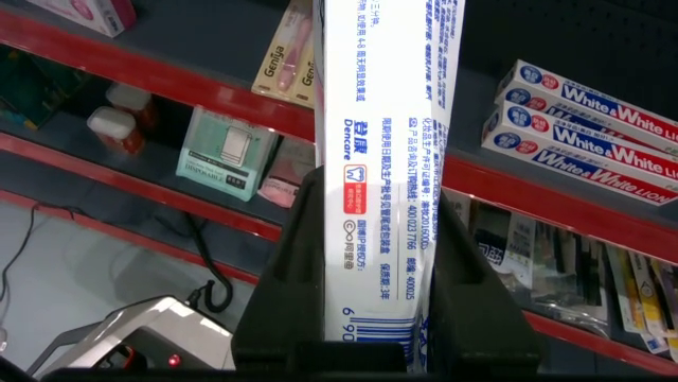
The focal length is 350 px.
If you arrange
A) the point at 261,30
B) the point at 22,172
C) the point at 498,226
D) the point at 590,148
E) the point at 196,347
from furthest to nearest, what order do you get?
the point at 22,172, the point at 196,347, the point at 498,226, the point at 261,30, the point at 590,148

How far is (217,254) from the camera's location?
3.660ft

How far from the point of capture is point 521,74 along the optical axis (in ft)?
1.28

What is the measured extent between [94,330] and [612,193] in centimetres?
112.7

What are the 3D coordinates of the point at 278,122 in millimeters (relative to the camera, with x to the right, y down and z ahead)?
(-63, -81, 398)

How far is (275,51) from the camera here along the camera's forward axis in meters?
0.41

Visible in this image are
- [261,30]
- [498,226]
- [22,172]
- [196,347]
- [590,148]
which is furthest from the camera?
[22,172]

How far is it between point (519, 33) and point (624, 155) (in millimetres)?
243

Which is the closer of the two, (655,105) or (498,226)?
(655,105)

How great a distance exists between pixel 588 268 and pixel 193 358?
0.96 m

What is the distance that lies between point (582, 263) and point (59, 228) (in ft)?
5.04

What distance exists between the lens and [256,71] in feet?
1.30

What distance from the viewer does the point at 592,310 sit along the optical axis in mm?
718

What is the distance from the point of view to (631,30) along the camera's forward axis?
0.49 m

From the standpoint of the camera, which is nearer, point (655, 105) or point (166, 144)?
point (655, 105)

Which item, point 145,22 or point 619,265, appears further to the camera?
point 619,265

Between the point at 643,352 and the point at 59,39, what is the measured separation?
114.9 centimetres

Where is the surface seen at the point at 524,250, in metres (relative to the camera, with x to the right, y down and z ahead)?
(0.385, 0.115, 0.687)

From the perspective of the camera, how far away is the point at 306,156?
0.80 m

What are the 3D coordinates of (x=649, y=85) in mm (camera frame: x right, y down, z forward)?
(448, -153, 478)

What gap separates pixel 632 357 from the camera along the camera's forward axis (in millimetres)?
730

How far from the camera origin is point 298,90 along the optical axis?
38.9 centimetres

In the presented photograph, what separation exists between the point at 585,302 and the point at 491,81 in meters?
0.57
